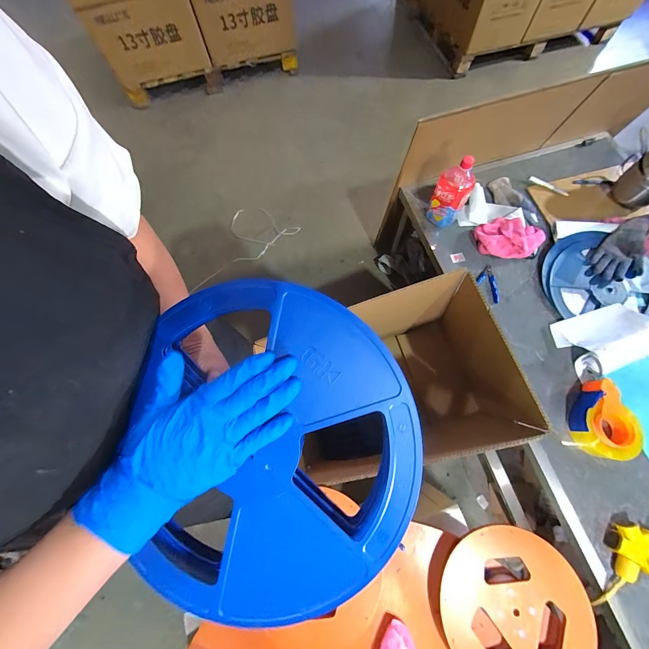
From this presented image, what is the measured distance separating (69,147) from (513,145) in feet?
3.847

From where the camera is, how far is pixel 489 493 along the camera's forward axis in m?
1.062

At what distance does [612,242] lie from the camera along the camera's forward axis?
0.820 metres

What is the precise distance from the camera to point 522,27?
59.69 inches

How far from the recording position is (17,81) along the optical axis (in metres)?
0.161

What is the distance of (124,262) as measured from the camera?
232 millimetres

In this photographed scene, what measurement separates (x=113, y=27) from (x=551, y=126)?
2348 mm

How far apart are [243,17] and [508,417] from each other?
8.346 feet

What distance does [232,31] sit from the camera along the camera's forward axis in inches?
70.23

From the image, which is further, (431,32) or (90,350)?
(431,32)

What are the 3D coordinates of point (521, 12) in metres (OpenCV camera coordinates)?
(1.027, -1.628, 1.459)

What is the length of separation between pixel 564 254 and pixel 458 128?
48.0 cm

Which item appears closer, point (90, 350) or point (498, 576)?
point (90, 350)

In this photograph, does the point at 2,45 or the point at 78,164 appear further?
the point at 78,164

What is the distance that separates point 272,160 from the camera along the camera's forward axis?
5.511ft

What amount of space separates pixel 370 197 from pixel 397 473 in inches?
60.69

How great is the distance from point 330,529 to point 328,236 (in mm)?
1469

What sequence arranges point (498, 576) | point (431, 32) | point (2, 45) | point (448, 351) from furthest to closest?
point (431, 32) > point (448, 351) > point (498, 576) > point (2, 45)

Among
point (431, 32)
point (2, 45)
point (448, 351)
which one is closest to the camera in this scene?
point (2, 45)

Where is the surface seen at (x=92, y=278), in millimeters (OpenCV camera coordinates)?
(-167, -33, 201)

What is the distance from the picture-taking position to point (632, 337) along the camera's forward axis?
71.0 cm

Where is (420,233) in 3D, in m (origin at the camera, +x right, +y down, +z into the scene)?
(0.326, -0.311, 0.950)

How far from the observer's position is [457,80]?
5.689 feet
